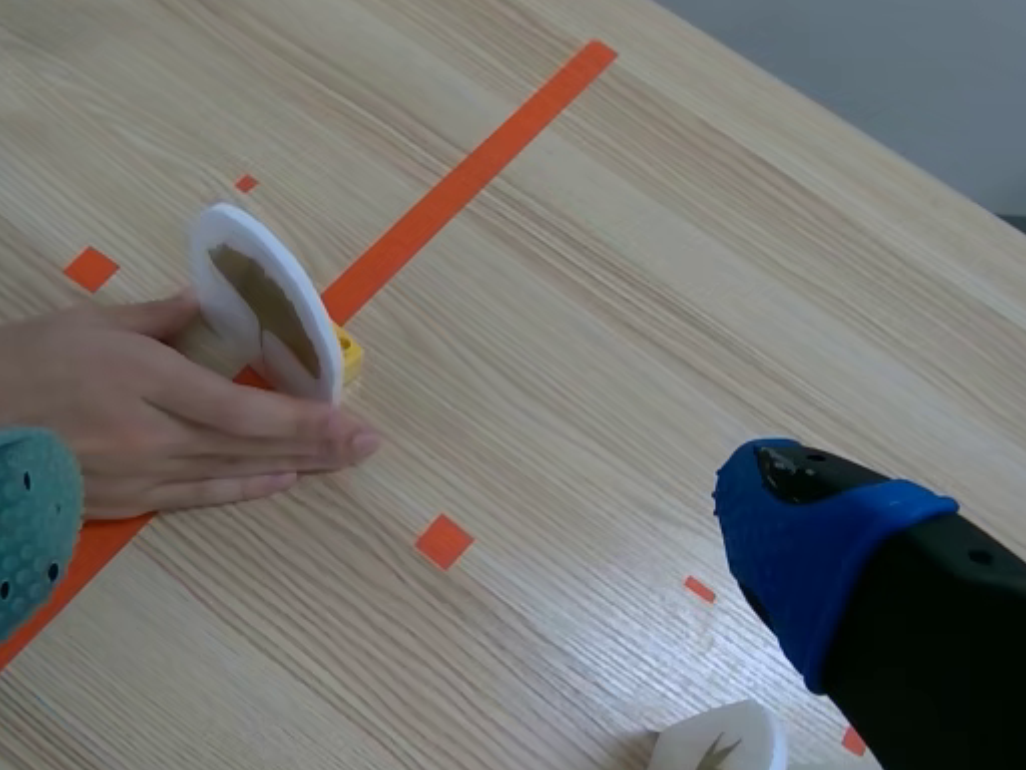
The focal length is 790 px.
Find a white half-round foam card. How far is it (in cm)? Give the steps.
Position in the image: (259, 297)
Edges: (197, 220), (337, 401)
Size in pixels = √((337 − 197)² + (401 − 220)²) = 229 px
Actual size ≈ 9.0 cm
Distance = focal length × actual size / size in pixels = 790 × 9.0 / 229 = 31.0 cm
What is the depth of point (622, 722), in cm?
33.6
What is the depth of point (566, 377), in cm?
39.8
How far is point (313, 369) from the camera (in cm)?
32.1
